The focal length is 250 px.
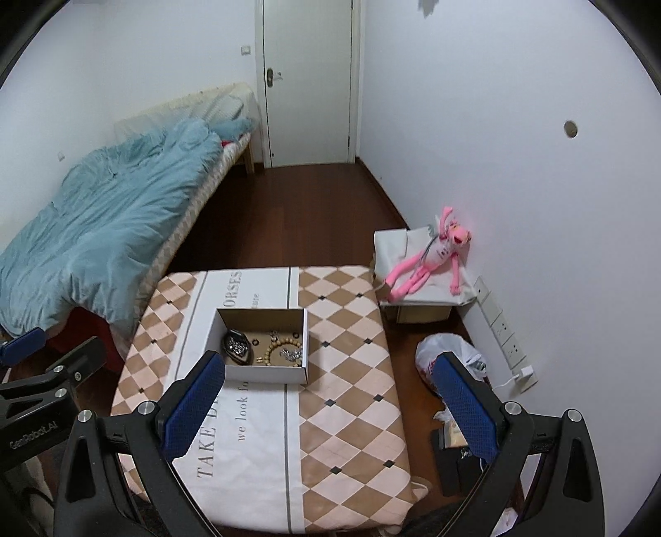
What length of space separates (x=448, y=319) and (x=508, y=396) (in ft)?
1.493

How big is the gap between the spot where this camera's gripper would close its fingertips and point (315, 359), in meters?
0.350

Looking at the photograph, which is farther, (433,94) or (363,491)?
(433,94)

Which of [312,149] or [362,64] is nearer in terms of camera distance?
[362,64]

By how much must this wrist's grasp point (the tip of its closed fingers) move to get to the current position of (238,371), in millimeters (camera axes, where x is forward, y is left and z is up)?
(258, 152, -115)

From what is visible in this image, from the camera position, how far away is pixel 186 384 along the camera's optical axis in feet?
0.260

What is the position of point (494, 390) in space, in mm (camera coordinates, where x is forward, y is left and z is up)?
(718, -596, -394)

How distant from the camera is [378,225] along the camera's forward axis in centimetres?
160.1

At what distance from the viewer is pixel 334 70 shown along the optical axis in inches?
67.62

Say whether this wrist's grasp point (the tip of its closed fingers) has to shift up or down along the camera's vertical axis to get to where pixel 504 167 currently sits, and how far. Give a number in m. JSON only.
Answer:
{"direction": "up", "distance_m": 0.387}

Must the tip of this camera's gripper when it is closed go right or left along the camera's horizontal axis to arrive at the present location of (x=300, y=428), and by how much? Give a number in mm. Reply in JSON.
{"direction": "left", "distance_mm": 49}

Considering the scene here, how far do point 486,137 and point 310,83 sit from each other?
187.9 cm

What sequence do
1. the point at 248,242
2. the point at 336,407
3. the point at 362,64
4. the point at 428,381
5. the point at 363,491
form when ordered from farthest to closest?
the point at 362,64 > the point at 248,242 > the point at 428,381 > the point at 336,407 > the point at 363,491

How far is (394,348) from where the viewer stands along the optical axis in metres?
0.964

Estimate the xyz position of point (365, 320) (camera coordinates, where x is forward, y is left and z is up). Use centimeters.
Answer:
(52.5, -7.6, -8.3)

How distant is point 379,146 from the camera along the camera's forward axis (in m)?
1.742

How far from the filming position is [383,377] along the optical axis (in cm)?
43.2

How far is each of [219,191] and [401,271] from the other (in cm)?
178.7

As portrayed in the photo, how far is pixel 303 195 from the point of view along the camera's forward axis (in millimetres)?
1899

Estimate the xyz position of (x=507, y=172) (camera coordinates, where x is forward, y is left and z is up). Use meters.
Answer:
(0.587, -0.545, 0.332)

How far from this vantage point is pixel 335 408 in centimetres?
39.3

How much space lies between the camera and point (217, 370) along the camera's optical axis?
0.100 m

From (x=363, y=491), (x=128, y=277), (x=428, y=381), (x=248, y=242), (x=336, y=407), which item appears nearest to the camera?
(x=363, y=491)

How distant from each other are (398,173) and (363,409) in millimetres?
1467

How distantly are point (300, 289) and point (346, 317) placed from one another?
12.9cm

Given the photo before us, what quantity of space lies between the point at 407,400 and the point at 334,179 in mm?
1872

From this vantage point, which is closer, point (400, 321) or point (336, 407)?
point (336, 407)
